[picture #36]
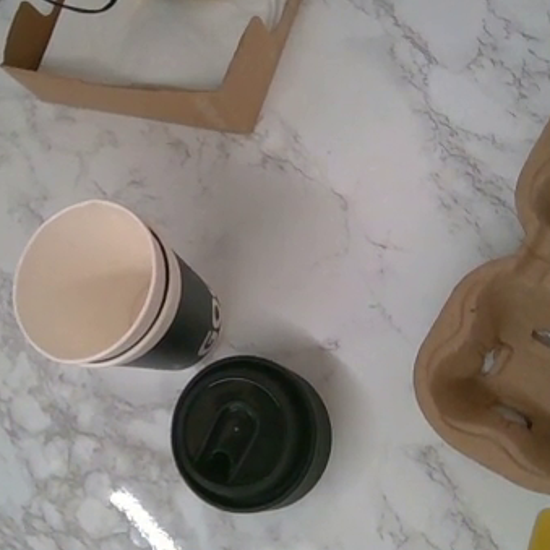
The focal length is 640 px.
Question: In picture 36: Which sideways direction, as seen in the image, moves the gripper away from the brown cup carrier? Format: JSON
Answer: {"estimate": "left"}

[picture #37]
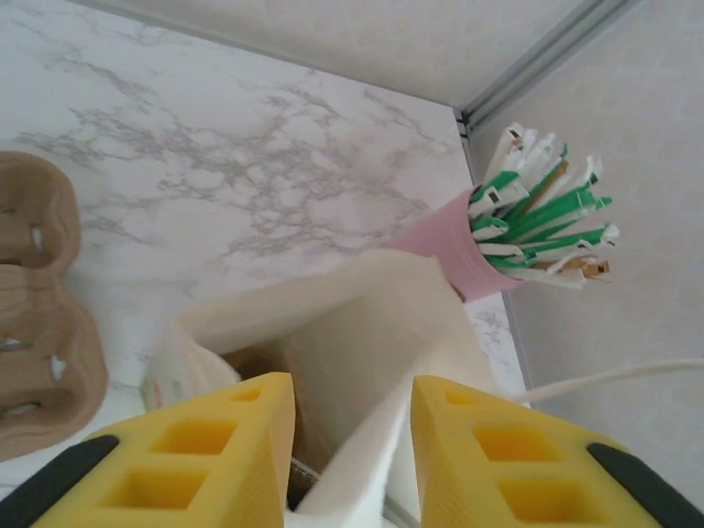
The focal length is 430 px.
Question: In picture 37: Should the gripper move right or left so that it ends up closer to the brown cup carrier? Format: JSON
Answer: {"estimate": "left"}

